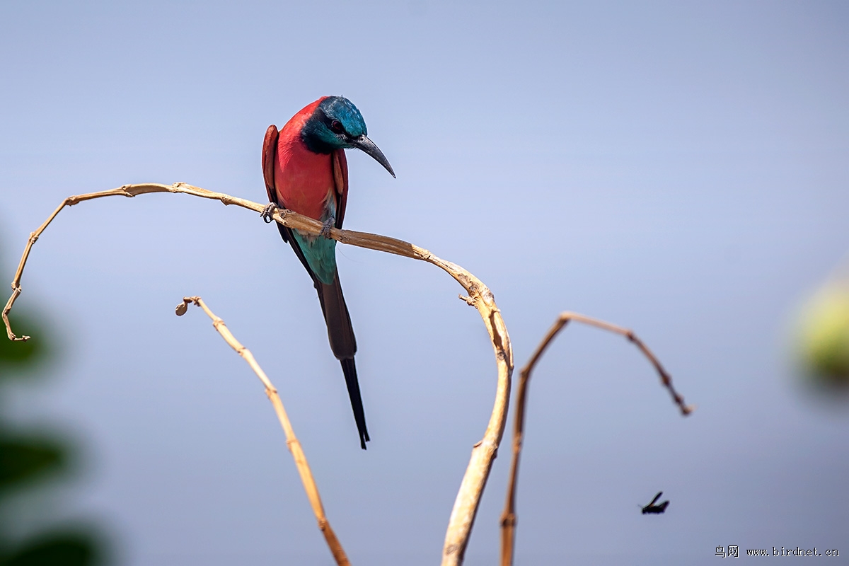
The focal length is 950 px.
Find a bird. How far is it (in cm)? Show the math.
Pixel: (321, 200)
Edge pixels: (308, 106), (361, 447)
Apparent size = √((361 - 308)² + (447 - 106)²) = 345 px
Physical size ≈ 27.0 cm
Depth = focal length × physical size / apparent size = 950 × 27.0 / 345 = 74.3 cm
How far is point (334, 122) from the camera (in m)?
0.706
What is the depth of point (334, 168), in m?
0.759
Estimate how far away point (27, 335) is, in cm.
97.9
